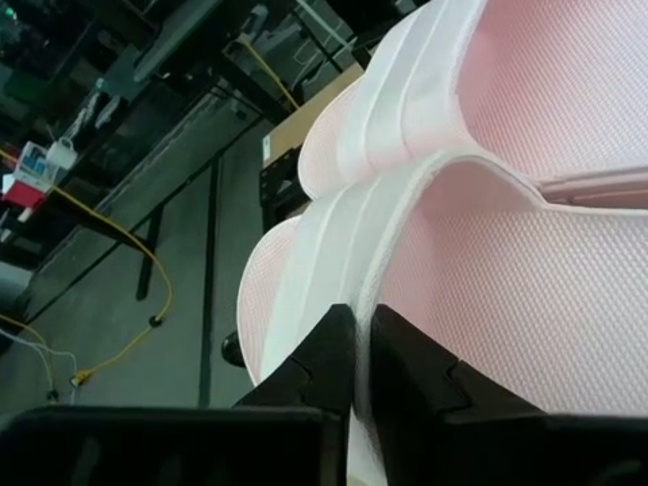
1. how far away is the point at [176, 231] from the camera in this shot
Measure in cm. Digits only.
270.0
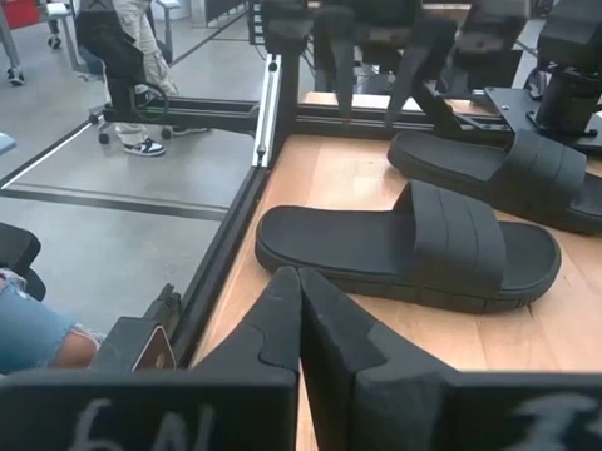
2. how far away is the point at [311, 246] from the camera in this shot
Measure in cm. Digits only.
32.9
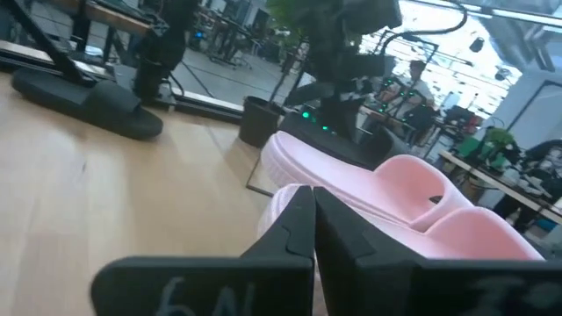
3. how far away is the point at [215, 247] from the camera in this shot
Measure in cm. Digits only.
36.0
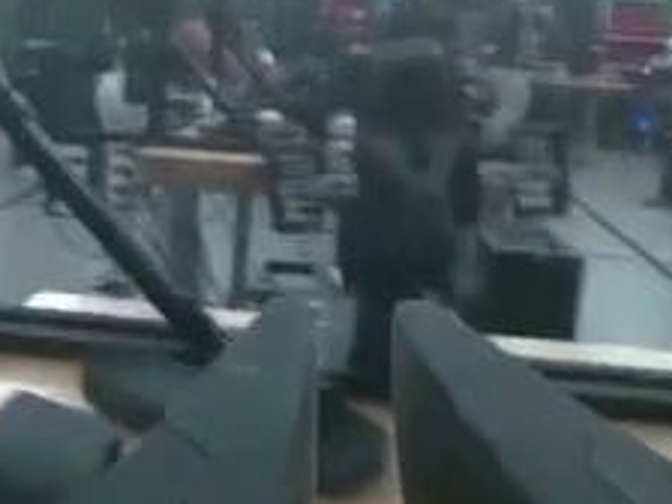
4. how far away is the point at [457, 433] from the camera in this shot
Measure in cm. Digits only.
8.4
